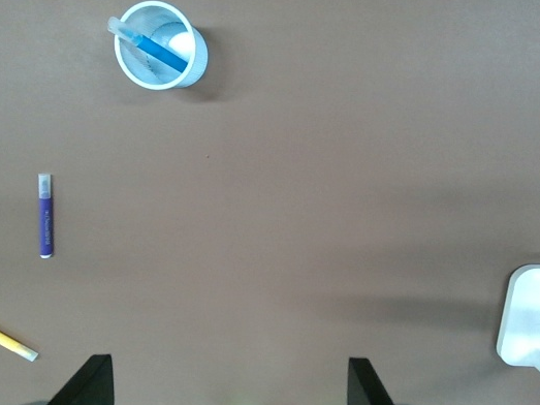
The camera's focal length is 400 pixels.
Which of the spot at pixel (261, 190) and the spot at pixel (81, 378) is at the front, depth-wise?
the spot at pixel (81, 378)

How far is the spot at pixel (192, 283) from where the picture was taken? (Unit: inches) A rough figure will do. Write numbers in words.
twenty-four inches

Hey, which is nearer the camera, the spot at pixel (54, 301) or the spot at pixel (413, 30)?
the spot at pixel (413, 30)

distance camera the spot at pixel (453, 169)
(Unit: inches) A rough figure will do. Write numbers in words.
twenty-two inches

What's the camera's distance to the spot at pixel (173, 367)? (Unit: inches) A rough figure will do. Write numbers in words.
twenty-six inches

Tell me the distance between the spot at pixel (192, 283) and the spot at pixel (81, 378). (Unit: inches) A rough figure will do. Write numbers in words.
nineteen inches

